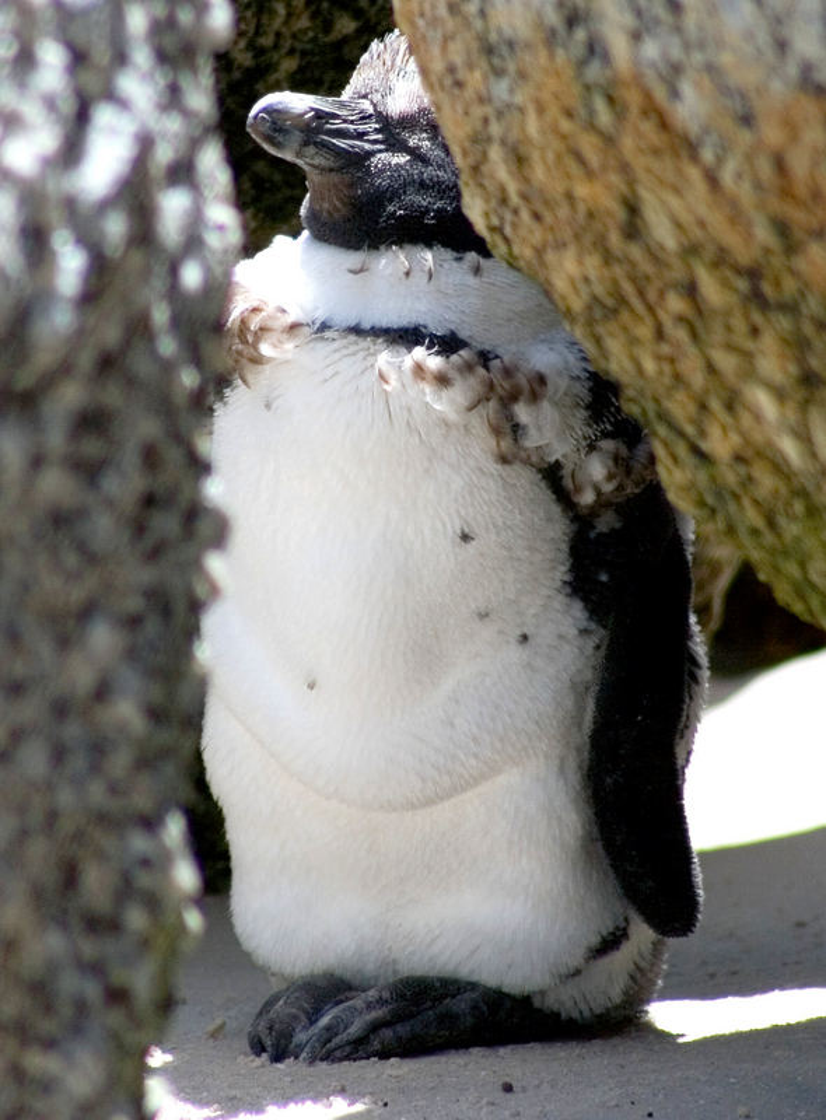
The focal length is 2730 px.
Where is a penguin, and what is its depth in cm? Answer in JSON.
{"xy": [434, 620], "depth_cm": 134.7}
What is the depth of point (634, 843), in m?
1.36
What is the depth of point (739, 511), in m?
1.13
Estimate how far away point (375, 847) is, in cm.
139.3
